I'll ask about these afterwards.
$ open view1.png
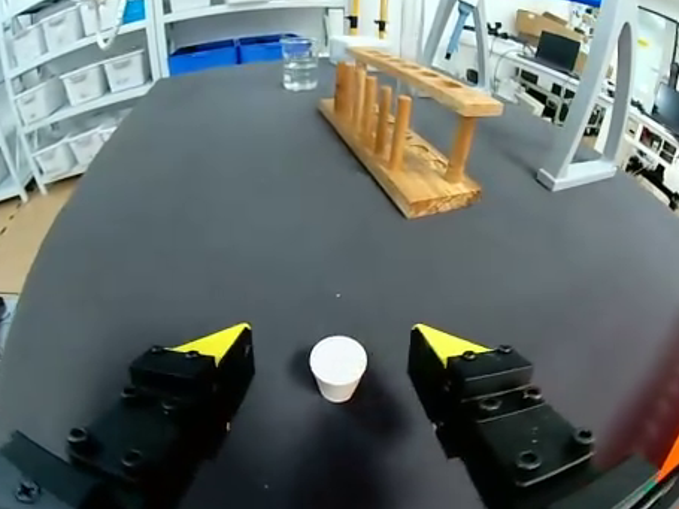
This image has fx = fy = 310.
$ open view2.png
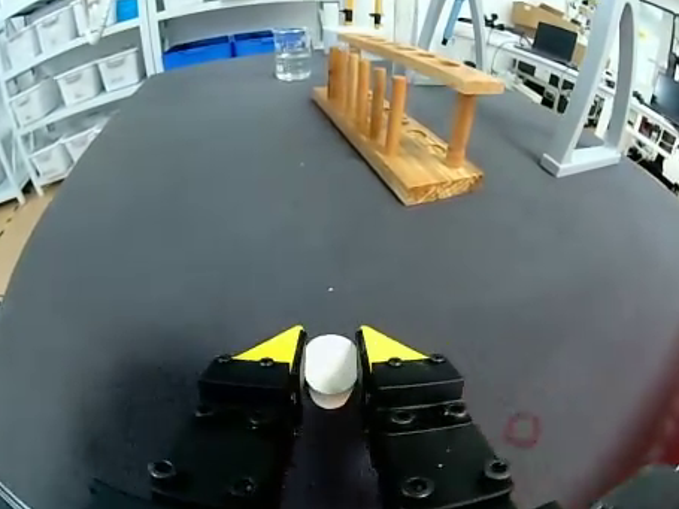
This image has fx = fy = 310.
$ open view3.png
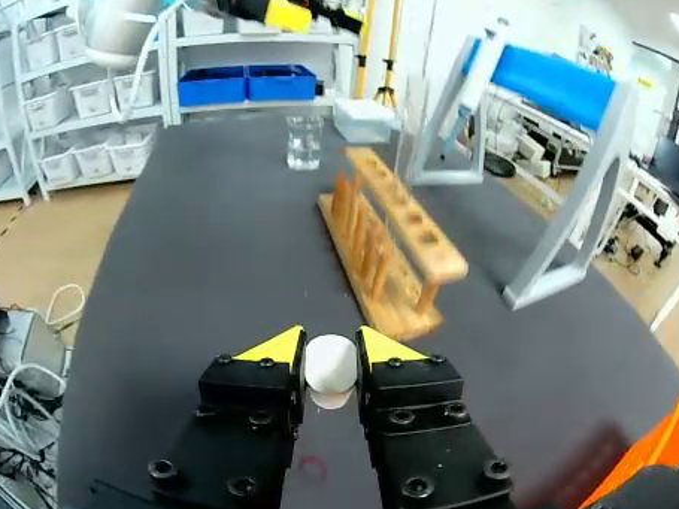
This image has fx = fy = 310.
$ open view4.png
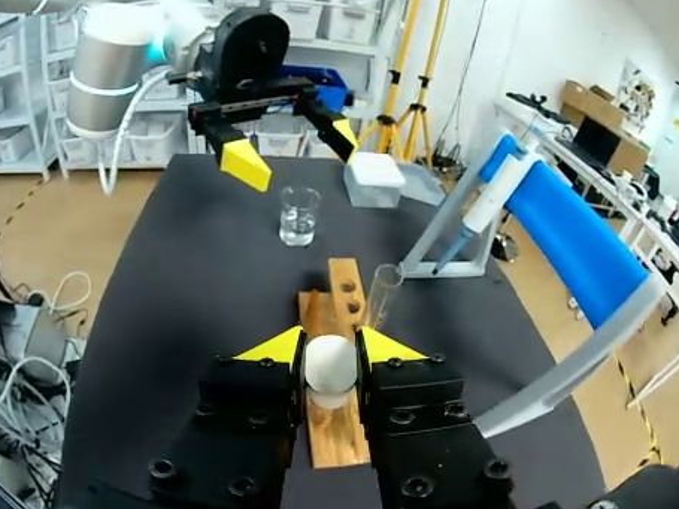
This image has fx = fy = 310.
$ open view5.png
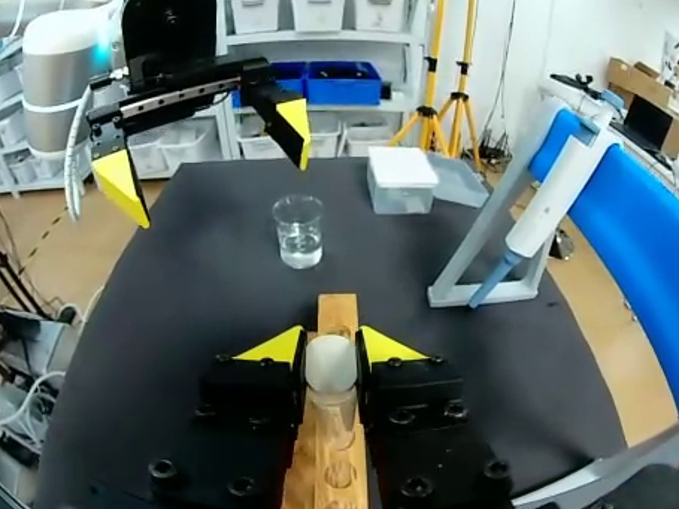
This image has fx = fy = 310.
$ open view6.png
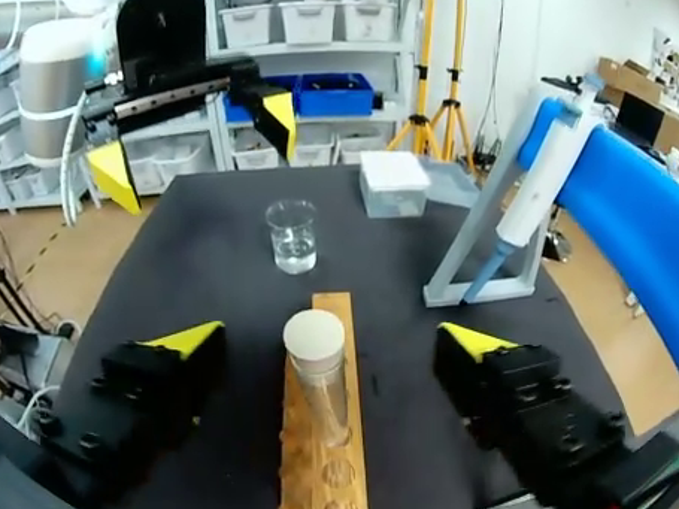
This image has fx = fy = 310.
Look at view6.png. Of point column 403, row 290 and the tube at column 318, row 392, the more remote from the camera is point column 403, row 290.
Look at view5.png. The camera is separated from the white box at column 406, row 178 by 49 centimeters.
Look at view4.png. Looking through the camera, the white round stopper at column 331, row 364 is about 9 centimeters away.
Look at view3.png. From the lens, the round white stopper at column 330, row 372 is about 9 centimeters away.
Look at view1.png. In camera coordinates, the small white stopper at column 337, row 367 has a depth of 11 centimeters.
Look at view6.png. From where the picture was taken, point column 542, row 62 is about 188 centimeters away.
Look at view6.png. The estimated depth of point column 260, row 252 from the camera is 47 centimeters.
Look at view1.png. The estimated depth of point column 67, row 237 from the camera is 19 centimeters.
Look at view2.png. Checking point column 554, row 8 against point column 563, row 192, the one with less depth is point column 563, row 192.
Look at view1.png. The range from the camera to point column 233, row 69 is 62 centimeters.
